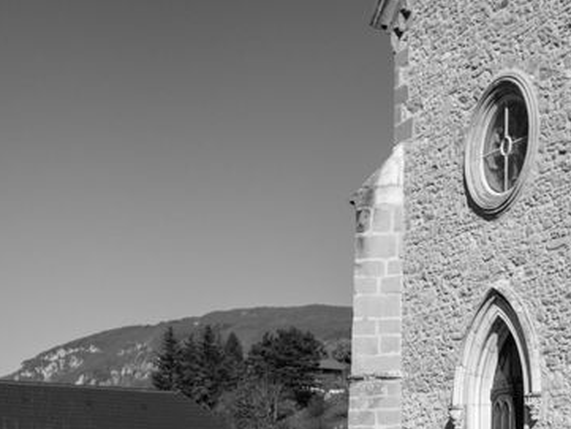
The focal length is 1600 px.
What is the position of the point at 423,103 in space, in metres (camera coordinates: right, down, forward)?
(2.32, -1.87, 26.90)

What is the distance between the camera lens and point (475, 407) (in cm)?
2481

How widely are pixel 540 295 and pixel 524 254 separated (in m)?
0.80

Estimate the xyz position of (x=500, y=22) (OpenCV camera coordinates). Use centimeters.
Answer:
(336, -299, 2484)

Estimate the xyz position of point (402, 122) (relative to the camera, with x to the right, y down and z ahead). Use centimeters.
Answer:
(201, -158, 2738)

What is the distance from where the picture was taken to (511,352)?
24330 mm

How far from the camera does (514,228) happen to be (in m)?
24.0

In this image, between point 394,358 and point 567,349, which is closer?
point 567,349

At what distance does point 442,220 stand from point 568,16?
444 centimetres

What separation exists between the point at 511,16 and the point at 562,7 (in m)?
1.40

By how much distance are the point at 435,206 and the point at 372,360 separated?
2.78 metres

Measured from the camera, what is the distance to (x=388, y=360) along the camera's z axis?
26.5 metres

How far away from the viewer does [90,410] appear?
163 ft

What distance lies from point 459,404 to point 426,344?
1477 millimetres

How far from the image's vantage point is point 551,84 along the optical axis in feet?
76.7

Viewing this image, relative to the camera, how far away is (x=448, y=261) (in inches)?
1008

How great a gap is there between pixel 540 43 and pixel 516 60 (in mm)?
669

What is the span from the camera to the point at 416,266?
86.7 ft

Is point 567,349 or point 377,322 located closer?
point 567,349

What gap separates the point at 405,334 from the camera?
26517 mm
